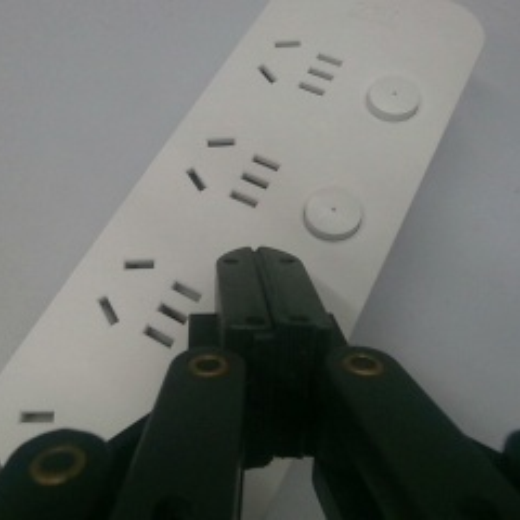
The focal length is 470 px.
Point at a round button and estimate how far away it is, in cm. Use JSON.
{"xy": [393, 96], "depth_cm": 13.2}
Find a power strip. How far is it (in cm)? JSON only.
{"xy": [289, 167], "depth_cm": 12.7}
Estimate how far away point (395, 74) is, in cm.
13.7
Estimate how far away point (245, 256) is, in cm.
9.6
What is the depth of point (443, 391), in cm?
13.0
